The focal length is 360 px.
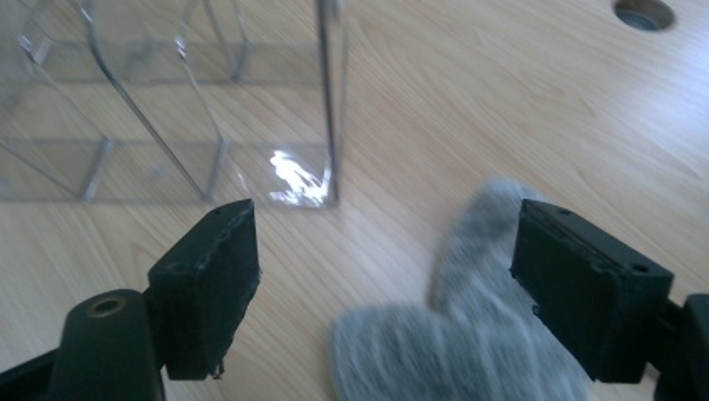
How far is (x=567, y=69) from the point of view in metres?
0.277

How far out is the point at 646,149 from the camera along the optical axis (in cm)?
24.2

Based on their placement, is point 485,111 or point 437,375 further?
point 485,111

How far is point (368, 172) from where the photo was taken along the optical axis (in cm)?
23.4

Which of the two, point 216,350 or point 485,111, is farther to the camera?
point 485,111

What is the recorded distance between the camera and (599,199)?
225mm

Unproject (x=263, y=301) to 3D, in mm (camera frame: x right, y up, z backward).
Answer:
(-49, -55, -196)

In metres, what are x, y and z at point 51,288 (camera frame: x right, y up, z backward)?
(-0.168, -0.049, -0.200)

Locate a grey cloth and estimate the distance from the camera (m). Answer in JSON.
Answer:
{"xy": [469, 333], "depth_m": 0.174}

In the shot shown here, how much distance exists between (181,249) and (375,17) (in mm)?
288

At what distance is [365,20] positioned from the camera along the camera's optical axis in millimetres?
302

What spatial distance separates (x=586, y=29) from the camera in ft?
0.978

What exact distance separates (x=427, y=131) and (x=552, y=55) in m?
0.129

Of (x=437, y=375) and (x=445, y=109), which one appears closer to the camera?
(x=437, y=375)

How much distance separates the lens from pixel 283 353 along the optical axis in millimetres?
184

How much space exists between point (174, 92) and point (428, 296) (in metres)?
0.227

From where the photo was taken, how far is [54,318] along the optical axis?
0.192 meters

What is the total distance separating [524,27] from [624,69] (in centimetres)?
8.2
